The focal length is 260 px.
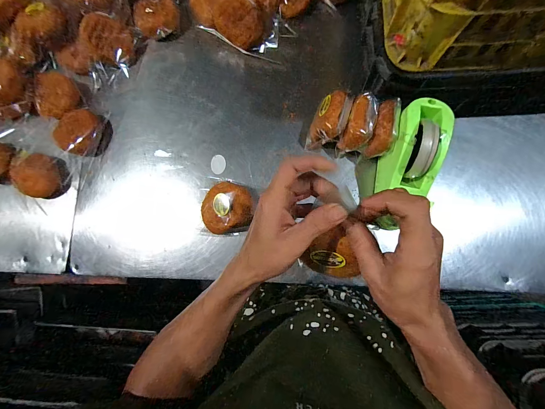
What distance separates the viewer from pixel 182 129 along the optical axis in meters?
0.52

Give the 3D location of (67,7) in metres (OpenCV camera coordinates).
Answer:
(-0.396, -0.381, 0.494)

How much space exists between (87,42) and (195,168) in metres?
0.33

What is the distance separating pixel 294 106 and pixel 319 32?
0.16 meters

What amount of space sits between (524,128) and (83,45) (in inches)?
34.48

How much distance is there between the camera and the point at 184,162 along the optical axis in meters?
0.52

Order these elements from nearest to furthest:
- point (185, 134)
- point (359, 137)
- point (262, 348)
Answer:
point (262, 348) → point (359, 137) → point (185, 134)

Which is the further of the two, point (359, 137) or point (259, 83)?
point (259, 83)

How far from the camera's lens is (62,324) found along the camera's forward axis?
0.61m

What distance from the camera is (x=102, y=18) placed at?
0.52m

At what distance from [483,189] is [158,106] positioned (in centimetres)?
65.7

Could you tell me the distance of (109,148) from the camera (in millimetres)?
537

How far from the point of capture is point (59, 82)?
0.55 m

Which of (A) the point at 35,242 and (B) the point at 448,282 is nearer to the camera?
(B) the point at 448,282

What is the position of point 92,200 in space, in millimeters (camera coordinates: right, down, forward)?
(-374, -9, 530)

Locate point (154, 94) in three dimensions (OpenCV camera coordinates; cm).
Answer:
(-25.1, -23.4, 54.4)

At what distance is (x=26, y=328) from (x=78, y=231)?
10.05 inches

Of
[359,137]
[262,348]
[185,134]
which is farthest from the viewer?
[185,134]

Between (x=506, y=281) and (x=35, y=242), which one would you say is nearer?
(x=506, y=281)

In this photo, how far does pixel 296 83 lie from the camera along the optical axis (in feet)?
1.77

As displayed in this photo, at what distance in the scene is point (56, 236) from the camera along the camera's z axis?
0.52m

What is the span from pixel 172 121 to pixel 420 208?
1.632ft

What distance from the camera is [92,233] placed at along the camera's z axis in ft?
1.71
